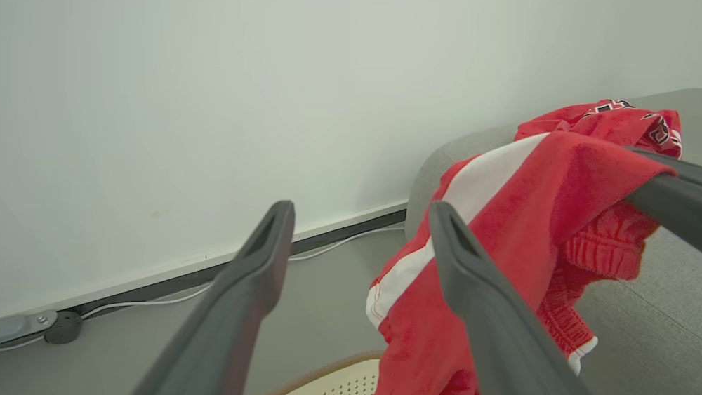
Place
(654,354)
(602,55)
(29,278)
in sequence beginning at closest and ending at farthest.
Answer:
(654,354)
(29,278)
(602,55)

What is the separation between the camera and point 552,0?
70.0 cm

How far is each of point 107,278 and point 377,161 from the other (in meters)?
0.56

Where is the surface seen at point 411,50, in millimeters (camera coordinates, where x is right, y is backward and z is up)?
(113, -633, 275)

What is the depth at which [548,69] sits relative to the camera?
2.723 ft

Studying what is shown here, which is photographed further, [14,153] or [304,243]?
[304,243]

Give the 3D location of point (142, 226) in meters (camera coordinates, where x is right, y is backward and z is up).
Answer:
(-0.358, -0.580, -0.051)

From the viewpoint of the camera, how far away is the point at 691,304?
12.87 inches

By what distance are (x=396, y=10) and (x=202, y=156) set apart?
409 mm

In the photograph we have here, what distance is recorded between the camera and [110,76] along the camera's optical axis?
0.44m

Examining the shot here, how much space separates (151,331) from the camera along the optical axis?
1.980 ft

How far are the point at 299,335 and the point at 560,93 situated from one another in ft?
2.94

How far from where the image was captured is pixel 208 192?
604 millimetres

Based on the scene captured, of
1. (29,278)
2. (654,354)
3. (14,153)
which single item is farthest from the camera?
(29,278)

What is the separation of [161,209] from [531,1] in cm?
81.7

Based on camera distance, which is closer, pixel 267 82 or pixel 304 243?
pixel 267 82

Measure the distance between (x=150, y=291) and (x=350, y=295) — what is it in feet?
1.26

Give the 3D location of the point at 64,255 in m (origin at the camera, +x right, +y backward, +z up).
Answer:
(-0.468, -0.541, -0.096)

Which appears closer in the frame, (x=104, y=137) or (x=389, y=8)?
(x=104, y=137)

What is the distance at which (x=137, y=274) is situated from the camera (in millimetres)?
624

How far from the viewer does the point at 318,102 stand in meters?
0.61

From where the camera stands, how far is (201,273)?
68.0 centimetres

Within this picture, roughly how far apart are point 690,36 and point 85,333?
1.82 metres
